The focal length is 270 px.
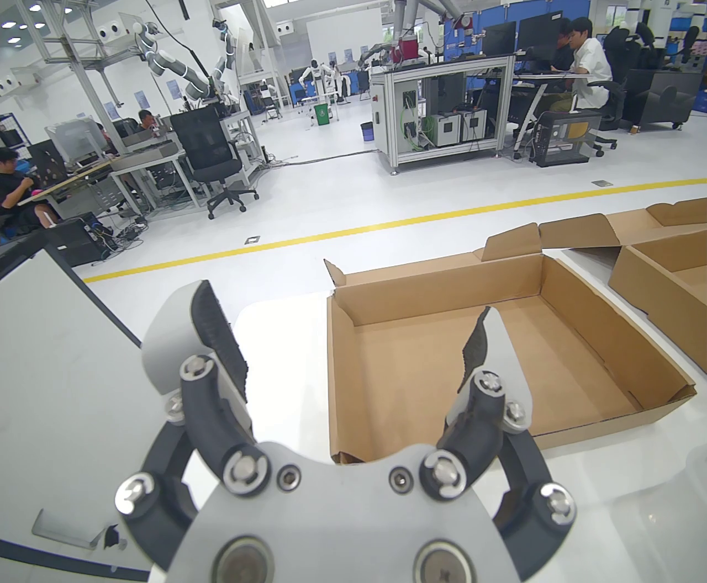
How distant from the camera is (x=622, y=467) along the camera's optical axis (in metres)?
0.215

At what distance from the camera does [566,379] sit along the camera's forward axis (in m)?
0.288

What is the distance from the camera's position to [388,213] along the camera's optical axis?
7.559 ft

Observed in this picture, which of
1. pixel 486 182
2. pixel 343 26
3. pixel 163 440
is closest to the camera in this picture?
pixel 163 440

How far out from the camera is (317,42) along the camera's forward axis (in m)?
5.102

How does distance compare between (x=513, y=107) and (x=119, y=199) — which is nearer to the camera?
(x=513, y=107)

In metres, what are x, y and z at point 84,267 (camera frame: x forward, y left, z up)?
(2.524, 2.640, 0.286)

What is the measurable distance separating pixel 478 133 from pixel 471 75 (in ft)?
3.027

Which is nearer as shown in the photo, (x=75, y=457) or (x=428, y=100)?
(x=75, y=457)

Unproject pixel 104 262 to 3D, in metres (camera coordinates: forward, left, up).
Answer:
(2.534, 2.421, 0.334)

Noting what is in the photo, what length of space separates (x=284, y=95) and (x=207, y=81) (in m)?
3.826

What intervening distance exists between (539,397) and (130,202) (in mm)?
4292

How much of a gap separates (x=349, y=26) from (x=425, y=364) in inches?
276.17

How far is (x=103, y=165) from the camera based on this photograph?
110.75 inches

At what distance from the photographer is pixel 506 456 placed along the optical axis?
0.076 m

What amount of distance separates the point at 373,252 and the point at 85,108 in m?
4.673

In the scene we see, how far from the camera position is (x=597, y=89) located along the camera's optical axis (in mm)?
2313

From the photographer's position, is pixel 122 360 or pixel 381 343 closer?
pixel 381 343

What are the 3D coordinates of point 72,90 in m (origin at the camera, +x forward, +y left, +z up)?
(3.182, 3.752, 2.824)

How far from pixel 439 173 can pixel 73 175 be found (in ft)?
13.438

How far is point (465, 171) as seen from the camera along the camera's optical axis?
2.673m

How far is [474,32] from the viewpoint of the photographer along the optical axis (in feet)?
10.184

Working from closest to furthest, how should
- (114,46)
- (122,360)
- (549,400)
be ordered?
(549,400) < (122,360) < (114,46)
